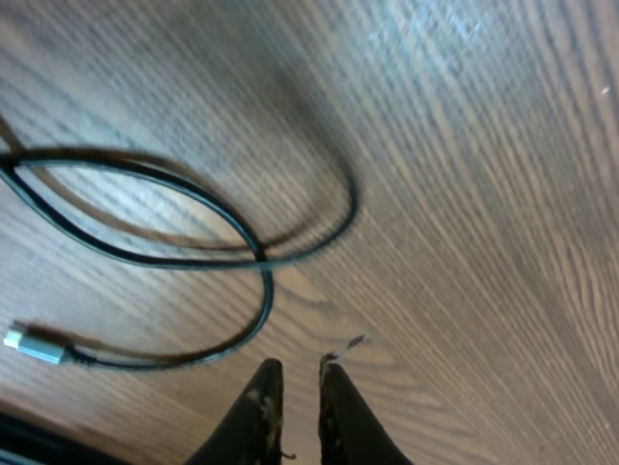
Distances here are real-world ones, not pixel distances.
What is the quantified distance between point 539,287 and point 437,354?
6.7 centimetres

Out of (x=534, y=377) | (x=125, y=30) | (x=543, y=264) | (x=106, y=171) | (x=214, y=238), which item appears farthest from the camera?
(x=534, y=377)

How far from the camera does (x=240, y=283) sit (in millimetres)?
197

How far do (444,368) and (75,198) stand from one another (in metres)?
0.21

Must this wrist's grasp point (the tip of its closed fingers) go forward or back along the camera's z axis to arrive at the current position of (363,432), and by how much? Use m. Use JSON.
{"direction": "back", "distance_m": 0.033}

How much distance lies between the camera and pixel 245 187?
0.17 m

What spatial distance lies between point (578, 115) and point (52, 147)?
19.5cm

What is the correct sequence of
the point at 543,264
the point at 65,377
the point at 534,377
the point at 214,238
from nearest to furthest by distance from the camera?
the point at 214,238
the point at 543,264
the point at 65,377
the point at 534,377

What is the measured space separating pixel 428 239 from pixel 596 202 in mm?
73

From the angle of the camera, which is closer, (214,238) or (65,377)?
(214,238)

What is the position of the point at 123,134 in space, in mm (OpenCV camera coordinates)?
(-67, -35, 149)

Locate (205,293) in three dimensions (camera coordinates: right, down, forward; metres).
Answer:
(-0.050, 0.029, 0.200)

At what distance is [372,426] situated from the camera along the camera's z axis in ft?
0.21

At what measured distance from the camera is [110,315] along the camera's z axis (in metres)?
0.20

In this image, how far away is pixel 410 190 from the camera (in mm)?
172

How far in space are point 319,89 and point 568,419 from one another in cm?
29.8

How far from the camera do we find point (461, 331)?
22.9 centimetres

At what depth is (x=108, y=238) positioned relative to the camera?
0.18 m

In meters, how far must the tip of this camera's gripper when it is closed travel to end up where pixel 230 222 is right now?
0.09

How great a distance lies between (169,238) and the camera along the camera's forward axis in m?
0.18

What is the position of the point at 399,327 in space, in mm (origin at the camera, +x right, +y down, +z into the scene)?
(48, 50, 223)

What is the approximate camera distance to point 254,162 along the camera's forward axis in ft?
0.52

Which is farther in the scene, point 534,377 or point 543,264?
point 534,377

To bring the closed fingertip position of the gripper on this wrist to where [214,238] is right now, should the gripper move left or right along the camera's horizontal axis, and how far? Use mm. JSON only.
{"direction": "left", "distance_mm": 39}

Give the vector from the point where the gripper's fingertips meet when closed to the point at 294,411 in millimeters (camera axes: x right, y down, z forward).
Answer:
(-8, 81, 173)

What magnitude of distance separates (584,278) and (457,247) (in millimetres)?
75

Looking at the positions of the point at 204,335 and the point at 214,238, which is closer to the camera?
the point at 214,238
